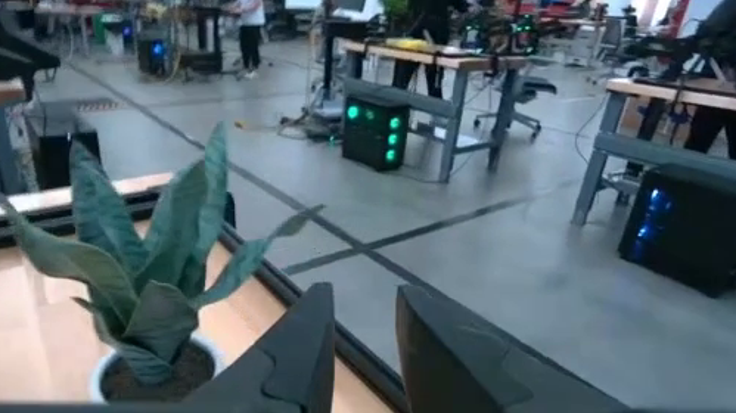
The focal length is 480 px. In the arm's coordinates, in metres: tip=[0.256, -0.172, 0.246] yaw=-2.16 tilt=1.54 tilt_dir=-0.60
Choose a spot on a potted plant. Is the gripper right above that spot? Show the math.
Potted plant: at (157, 300)
Spot straight below the gripper: below the picture
Error right in the picture: about -0.089 m
Error up in the picture: about 0.132 m
Picture right, in the arm's axes = (cos(yaw), sin(yaw)) = (cos(-2.16), sin(-2.16)) = (-0.556, -0.831)
Picture up, in the arm's axes = (-sin(yaw), cos(yaw)) = (0.831, -0.556)
Move = error right * picture right + error up * picture up = -0.089 * (-0.556, -0.831) + 0.132 * (0.831, -0.556) = (0.159, 0.001) m
New position = tip + move = (0.256, -0.172) + (0.159, 0.001) = (0.415, -0.171) m
Length of the move = sqrt(0.159^2 + 0.001^2) = 0.159 m
Lined up (within 0.02 m)? 0.159 >= 0.02, so no
